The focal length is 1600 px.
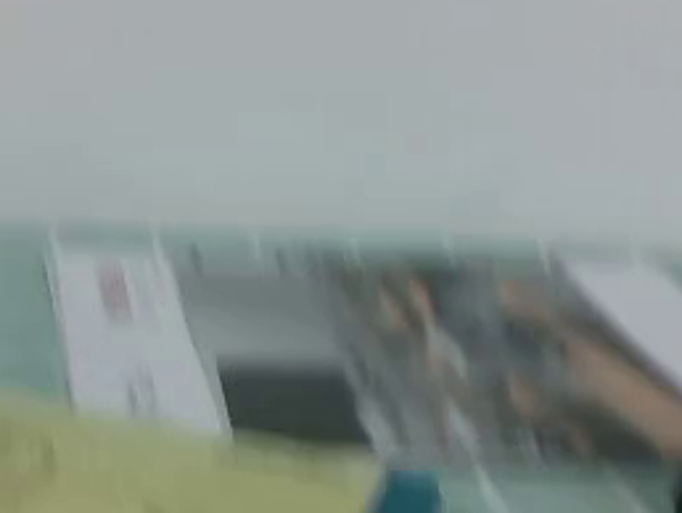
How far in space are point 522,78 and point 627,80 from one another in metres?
0.051

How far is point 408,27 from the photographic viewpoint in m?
0.761

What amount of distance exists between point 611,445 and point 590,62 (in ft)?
0.829

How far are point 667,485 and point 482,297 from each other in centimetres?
18.6

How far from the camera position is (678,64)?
793 mm

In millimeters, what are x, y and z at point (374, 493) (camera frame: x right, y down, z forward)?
(10, 71, 483)

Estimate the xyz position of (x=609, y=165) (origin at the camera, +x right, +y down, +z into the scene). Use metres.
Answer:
(0.129, -0.043, 0.806)

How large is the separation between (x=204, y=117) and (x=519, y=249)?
0.169m

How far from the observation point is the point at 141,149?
75.5 cm

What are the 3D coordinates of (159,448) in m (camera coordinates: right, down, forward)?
(-0.056, 0.059, 0.492)

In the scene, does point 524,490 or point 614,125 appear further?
point 614,125

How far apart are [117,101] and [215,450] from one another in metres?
0.290

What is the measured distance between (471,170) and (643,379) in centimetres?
17.5

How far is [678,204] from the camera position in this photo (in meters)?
0.820

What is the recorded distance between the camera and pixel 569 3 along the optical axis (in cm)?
77.2

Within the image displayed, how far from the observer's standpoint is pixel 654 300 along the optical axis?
0.749m

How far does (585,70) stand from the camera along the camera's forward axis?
0.785 metres

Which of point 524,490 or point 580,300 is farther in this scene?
point 580,300

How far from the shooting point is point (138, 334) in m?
0.641

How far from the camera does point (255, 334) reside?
25.97 inches
